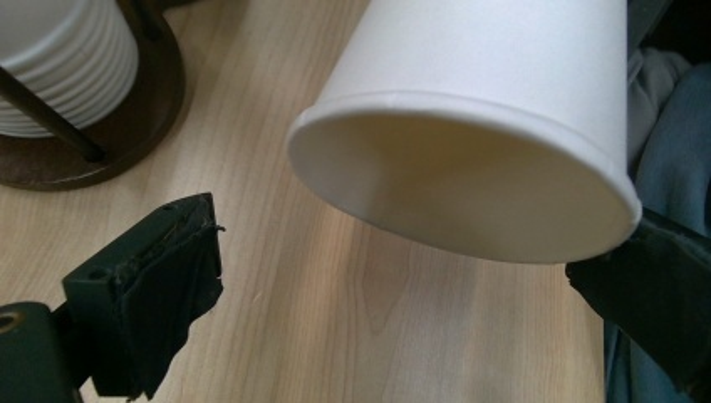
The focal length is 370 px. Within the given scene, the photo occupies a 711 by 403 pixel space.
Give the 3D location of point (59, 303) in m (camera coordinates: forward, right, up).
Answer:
(0.149, -0.122, -0.042)

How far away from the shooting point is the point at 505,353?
18.2 cm

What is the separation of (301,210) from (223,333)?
65mm

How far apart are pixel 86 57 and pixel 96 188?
5.8cm

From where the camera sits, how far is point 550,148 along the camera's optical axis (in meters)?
0.05

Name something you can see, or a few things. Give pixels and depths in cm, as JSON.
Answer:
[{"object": "cup", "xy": [477, 109], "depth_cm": 5.1}]

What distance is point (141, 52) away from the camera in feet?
0.56

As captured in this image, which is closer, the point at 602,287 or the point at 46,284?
the point at 602,287

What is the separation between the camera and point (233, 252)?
168 millimetres

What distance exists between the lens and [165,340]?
68 millimetres

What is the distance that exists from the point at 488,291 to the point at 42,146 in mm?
215

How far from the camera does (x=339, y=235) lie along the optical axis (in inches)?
7.08

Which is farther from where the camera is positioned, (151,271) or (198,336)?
(198,336)

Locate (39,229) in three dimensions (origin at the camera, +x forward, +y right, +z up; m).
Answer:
(0.155, -0.135, -0.012)

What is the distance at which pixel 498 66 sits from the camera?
5.5 cm

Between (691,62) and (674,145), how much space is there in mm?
139

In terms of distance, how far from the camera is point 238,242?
0.556 ft
